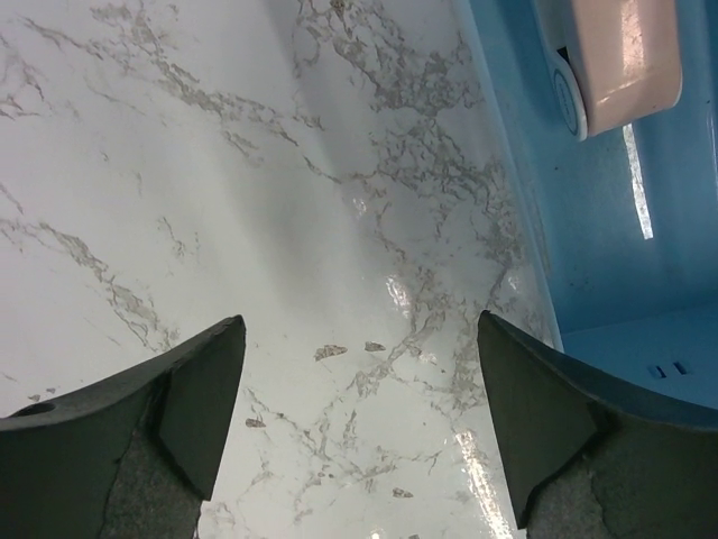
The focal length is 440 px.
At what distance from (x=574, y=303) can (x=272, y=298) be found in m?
0.128

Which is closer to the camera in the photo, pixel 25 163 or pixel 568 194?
pixel 568 194

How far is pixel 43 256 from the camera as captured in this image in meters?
0.203

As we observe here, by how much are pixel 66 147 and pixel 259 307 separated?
10.4 cm

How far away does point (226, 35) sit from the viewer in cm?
15.7

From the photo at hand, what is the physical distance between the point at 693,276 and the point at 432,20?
13.6 centimetres

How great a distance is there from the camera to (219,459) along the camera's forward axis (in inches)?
4.88

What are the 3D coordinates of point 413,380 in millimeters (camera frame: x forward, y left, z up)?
(203, -22, -50)

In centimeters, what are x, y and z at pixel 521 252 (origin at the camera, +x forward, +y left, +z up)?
(17.3, -6.1, 0.7)

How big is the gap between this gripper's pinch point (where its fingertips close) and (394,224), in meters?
0.048

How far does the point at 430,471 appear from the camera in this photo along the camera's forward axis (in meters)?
0.222

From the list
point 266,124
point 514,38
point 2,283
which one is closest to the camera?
point 514,38

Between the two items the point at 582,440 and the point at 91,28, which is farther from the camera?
the point at 91,28

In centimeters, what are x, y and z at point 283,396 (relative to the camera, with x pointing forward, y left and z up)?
(21.6, 4.0, -6.2)

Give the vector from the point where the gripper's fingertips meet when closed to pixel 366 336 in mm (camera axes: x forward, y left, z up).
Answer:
(48, -2, -11)

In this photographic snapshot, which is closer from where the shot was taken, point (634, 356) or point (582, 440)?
point (582, 440)

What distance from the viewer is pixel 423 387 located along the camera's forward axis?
20.4cm

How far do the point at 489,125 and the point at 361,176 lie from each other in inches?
1.98

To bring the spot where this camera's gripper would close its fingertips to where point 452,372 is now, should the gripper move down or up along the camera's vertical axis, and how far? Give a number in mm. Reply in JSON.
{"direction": "down", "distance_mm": 27}

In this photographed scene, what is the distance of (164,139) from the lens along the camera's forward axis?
0.574ft

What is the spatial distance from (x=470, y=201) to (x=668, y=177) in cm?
6.8

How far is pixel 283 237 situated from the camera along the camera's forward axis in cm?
18.4

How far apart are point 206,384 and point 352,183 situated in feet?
0.307

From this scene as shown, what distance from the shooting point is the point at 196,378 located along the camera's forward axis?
107 millimetres

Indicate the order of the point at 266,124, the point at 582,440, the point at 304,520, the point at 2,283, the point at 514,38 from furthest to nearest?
the point at 304,520 > the point at 2,283 > the point at 266,124 > the point at 514,38 > the point at 582,440

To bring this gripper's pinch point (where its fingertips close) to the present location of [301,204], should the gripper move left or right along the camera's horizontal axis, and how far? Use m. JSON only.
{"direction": "left", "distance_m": 0.024}

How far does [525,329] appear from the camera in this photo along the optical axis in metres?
0.186
